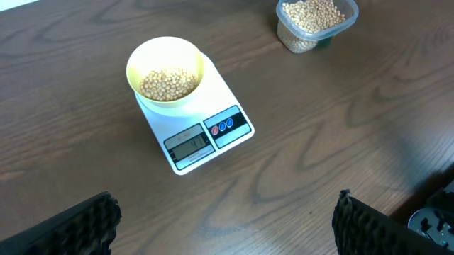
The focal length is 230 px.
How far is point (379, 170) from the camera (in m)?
0.407
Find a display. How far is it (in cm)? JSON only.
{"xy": [194, 144], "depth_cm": 37.3}
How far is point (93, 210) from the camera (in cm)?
7.9
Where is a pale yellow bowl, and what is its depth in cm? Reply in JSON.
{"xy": [166, 52], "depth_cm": 38.3}
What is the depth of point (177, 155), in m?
0.363
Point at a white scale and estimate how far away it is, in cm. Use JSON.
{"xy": [201, 128], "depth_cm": 38.1}
